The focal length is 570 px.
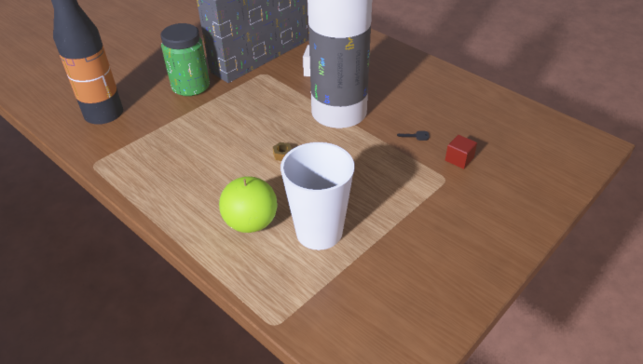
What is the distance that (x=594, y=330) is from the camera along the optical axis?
4.404ft

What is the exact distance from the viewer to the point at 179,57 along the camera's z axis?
892mm

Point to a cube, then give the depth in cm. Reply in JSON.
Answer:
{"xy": [460, 151], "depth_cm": 79.6}

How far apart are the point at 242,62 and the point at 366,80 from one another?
239 millimetres

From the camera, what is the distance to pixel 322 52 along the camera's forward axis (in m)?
0.802

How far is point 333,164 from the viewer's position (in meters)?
0.693

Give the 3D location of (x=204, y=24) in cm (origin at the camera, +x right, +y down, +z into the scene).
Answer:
(-18.7, -25.2, 93.0)

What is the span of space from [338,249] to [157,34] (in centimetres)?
62.1

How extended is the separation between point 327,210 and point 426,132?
0.286 meters

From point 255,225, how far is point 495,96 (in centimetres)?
47.9

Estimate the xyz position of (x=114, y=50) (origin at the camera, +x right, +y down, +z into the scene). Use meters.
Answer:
(-0.373, -0.237, 1.055)

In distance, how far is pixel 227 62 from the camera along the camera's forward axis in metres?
0.951

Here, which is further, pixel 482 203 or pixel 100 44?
pixel 100 44

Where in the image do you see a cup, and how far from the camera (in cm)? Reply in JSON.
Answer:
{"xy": [318, 206], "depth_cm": 64.3}

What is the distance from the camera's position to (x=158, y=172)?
0.818 meters

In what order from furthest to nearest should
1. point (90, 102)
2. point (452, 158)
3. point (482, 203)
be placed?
point (90, 102)
point (452, 158)
point (482, 203)

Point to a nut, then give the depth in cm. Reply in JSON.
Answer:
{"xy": [280, 150], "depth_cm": 84.3}

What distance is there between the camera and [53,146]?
863mm

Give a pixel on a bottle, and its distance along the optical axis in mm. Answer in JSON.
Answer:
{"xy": [81, 51], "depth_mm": 814}

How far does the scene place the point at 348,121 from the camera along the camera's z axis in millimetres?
878

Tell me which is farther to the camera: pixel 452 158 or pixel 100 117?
pixel 100 117
